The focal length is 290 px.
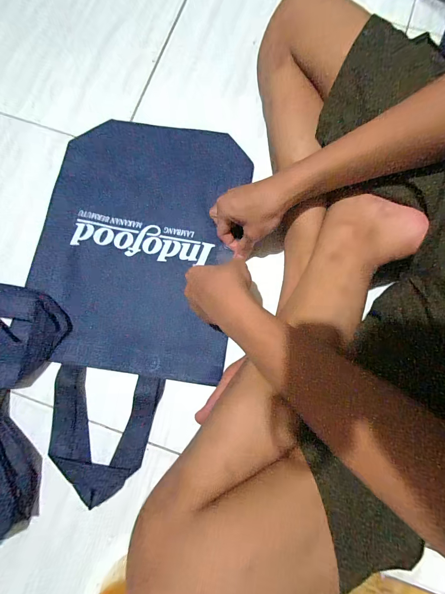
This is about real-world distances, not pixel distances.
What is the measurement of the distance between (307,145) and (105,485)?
20.25 inches

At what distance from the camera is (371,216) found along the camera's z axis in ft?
1.128

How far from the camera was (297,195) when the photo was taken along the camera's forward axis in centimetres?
34.0

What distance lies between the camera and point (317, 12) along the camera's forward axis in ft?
1.225

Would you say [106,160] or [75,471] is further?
[106,160]

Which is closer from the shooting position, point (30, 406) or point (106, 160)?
point (30, 406)

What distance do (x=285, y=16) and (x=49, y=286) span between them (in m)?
0.490

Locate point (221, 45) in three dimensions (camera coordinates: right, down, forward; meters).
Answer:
(-0.002, -0.447, 0.518)

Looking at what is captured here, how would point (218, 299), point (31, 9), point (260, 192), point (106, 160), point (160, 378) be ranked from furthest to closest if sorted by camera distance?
point (31, 9) → point (106, 160) → point (160, 378) → point (260, 192) → point (218, 299)

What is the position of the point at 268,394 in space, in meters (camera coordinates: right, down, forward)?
(0.044, 0.094, 0.283)

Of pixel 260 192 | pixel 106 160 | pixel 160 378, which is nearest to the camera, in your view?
pixel 260 192

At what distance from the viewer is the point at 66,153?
0.471 m

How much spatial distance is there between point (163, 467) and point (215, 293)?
0.245 metres

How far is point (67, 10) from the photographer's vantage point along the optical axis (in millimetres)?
560

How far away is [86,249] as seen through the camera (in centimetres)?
44.4

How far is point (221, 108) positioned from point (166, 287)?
12.36 inches

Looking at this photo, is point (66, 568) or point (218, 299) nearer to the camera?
point (218, 299)

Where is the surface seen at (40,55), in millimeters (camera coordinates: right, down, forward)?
(-361, -479, 579)

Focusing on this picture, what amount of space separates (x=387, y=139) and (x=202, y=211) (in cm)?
25.4

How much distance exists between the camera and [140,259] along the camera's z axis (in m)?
0.443

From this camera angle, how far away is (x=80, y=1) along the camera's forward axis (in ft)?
1.819

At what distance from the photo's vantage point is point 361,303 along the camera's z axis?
0.315 m

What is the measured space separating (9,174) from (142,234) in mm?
268
